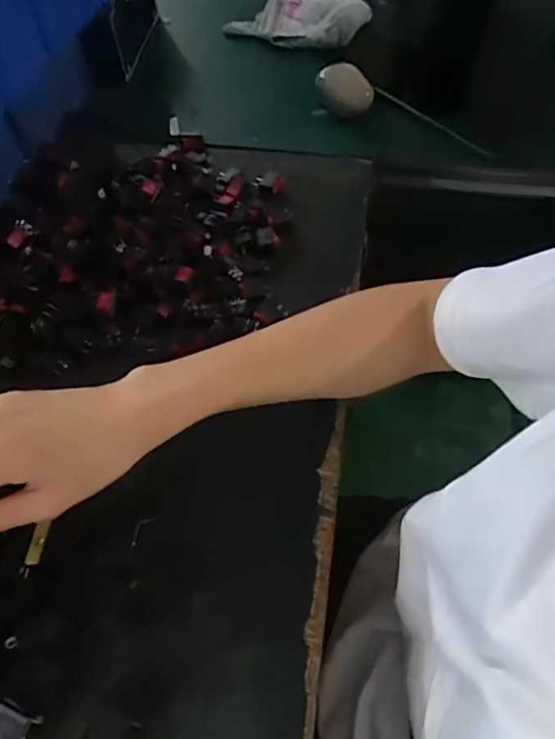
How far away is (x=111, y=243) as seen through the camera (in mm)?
432

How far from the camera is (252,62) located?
54.9cm

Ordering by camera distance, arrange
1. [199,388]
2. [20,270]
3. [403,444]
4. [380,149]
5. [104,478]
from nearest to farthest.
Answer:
[104,478]
[199,388]
[20,270]
[380,149]
[403,444]

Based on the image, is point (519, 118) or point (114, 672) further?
point (519, 118)

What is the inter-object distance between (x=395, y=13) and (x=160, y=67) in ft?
0.85

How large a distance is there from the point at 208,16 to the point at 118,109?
16.9 cm

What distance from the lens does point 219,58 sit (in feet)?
1.80

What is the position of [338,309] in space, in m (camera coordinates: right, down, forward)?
(0.040, -0.040, 0.373)

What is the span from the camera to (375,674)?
405mm

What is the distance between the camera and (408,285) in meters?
0.39

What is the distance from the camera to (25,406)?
11.55 inches

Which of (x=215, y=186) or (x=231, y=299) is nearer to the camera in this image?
(x=231, y=299)

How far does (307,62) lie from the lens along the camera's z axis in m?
0.55

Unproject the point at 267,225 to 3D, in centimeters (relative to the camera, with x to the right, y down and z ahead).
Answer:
(-0.9, -11.7, 45.1)

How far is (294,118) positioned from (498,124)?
0.938ft

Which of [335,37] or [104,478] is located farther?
[335,37]

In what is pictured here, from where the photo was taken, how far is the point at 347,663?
41.9 centimetres

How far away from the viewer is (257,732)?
31.3 centimetres

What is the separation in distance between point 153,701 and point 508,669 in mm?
197

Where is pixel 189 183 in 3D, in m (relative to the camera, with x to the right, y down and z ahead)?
(-0.072, -0.154, 0.457)

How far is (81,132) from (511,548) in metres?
0.47

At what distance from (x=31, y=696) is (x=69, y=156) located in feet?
1.36

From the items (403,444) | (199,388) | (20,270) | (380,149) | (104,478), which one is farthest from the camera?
(403,444)
